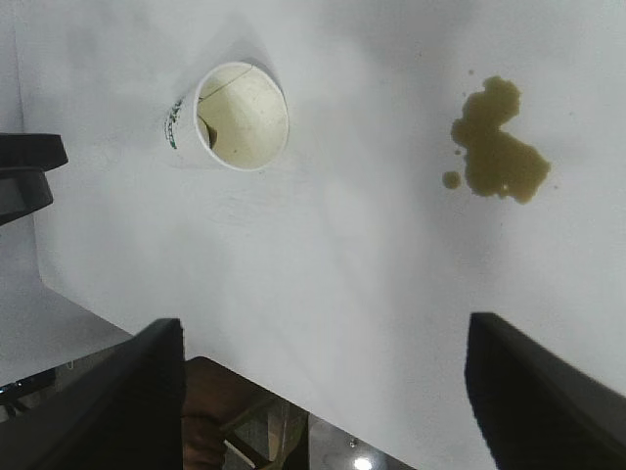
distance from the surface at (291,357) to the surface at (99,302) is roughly 31.0 cm
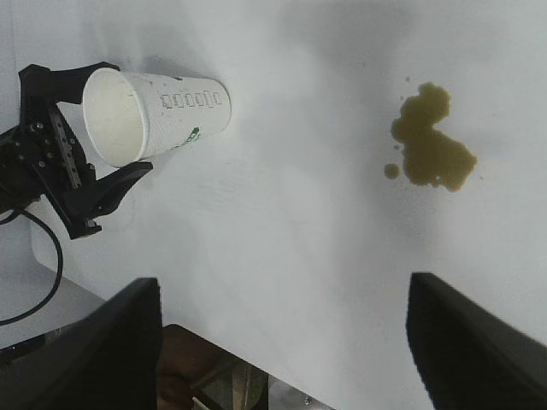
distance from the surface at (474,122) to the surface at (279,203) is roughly 17.3 cm
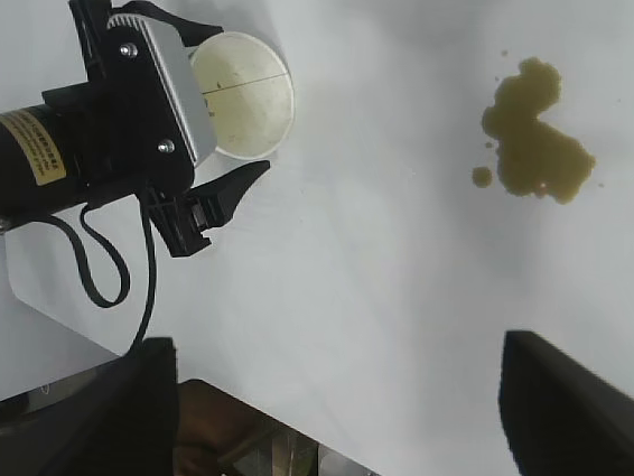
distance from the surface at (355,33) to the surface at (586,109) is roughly 14.6 cm
